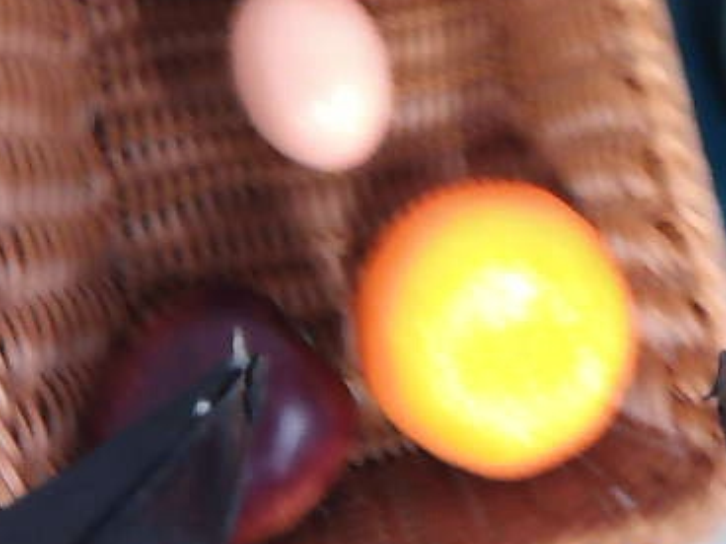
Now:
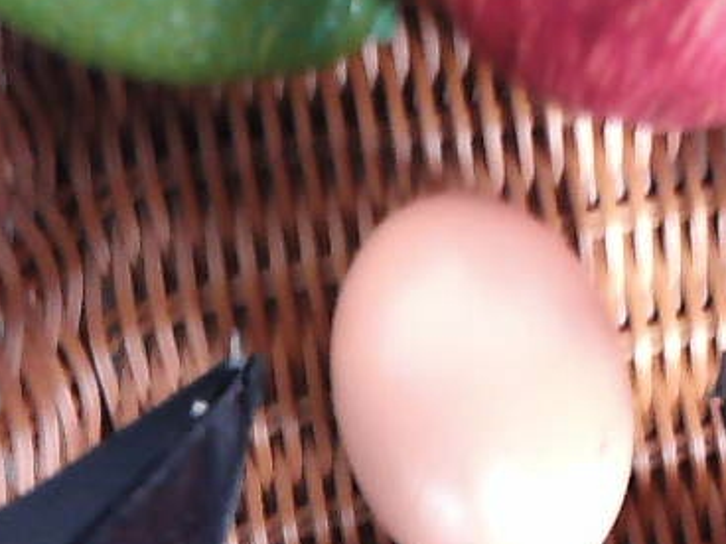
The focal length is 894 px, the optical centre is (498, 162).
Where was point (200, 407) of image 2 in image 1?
on the gripper
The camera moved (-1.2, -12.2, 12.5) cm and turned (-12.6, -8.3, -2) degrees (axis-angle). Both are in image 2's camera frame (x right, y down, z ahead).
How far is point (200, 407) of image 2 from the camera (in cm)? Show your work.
In image 1: it moves with the camera, so can't triangulate
Estimated depth ≈ 10.7 cm
